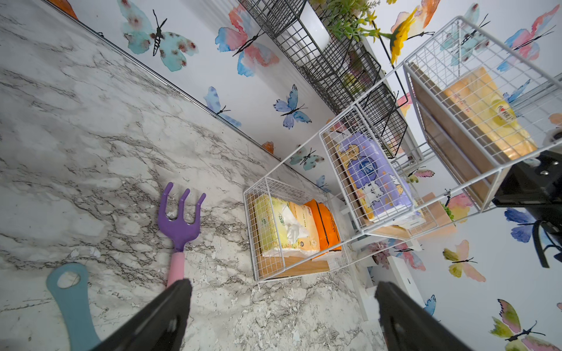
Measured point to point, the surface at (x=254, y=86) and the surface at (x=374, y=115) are 371 mm apart.
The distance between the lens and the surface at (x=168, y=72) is 484 mm.
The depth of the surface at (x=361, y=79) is 550 mm.
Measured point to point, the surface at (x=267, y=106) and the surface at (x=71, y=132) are 427 mm apart.
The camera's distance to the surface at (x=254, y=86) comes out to 544 mm.
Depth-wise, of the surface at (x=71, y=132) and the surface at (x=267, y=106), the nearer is the surface at (x=71, y=132).
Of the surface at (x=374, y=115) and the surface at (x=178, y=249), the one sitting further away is the surface at (x=374, y=115).
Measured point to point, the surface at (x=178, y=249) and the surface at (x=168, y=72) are 407 mm apart.
